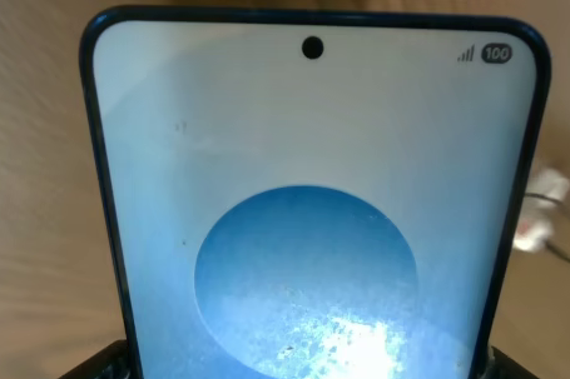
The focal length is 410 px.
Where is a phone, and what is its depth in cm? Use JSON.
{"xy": [313, 136], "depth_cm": 7.1}
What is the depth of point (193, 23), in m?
0.065
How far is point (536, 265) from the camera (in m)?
0.866
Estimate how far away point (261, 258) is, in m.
0.080
